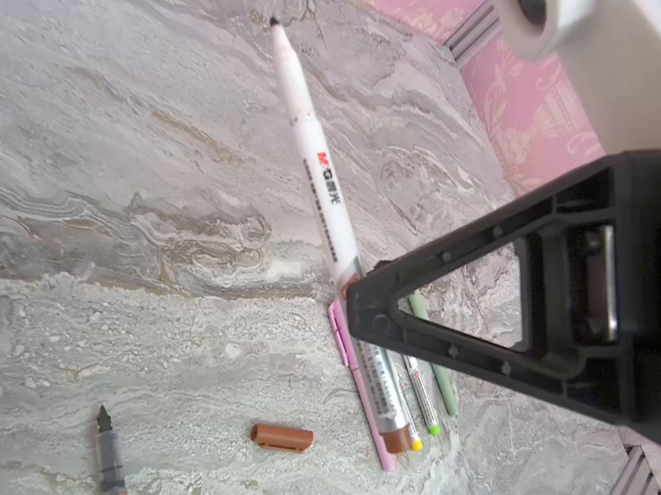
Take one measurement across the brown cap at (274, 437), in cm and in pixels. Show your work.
True span ≈ 4.3 cm
Edge pixels: (250, 434), (312, 443)
Apparent span = √((312 − 250)² + (443 − 434)²) = 63 px
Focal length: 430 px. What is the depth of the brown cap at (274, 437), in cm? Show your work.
Depth = focal length × true span ÷ apparent span = 430 × 4.3 ÷ 63 = 29.3 cm
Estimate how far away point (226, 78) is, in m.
0.377
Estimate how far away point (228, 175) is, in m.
0.342
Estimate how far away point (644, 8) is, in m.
0.110
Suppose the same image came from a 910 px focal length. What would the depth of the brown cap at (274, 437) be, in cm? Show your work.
Depth = focal length × true span ÷ apparent span = 910 × 4.3 ÷ 63 = 62.1 cm
